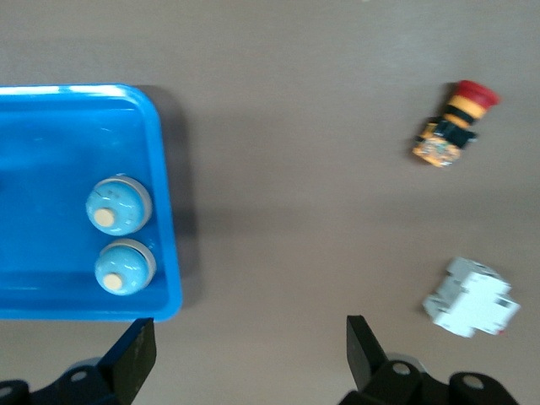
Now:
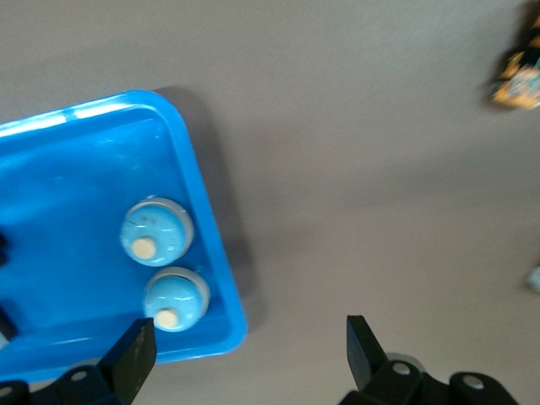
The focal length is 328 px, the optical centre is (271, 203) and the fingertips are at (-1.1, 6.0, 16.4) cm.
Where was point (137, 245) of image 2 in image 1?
[99, 213]
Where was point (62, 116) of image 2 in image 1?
[55, 91]
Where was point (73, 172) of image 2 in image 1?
[56, 139]
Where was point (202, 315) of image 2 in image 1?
[145, 285]
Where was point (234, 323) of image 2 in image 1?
[172, 298]
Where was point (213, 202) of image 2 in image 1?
[173, 190]
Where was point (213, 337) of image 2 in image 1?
[150, 305]
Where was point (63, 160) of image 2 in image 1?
[49, 127]
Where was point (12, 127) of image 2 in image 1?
[9, 91]
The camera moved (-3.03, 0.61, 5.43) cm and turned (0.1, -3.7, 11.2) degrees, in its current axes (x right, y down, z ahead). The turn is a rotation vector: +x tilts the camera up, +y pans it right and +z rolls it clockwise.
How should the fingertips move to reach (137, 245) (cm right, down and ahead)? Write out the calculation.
Same point in image 1: (99, 213)
Lens distortion: small
With the camera's turn undone = (99, 213) rotated by (-0.1, 3.7, -11.2) degrees = (130, 243)
Disparity in x = 130 - 137 = -7 px, too small to triangulate
Depth by eye ~ 28.2 cm
Right of the camera ~ -11.7 cm
Down from the camera ~ 3.6 cm
Offset = (right, down, depth) - fingertips = (-11.7, 3.6, 28.2) - (-1.1, 6.0, 16.4) = (-10.6, -2.4, 11.8) cm
Would the fingertips close on that exact spot? no
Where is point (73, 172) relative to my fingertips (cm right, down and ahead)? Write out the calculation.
Same point in image 1: (56, 139)
Lens distortion: small
With the camera's turn undone = (56, 139) rotated by (-0.1, 3.7, -11.2) degrees = (77, 181)
Disparity in y = 181 - 172 = 9 px, too small to triangulate
Depth by eye ~ 30.4 cm
Right of the camera ~ -18.6 cm
Down from the camera ~ -2.9 cm
Offset = (right, down, depth) - fingertips = (-18.6, -2.9, 30.4) - (-1.1, 6.0, 16.4) = (-17.5, -8.9, 14.0) cm
Would the fingertips close on that exact spot? no
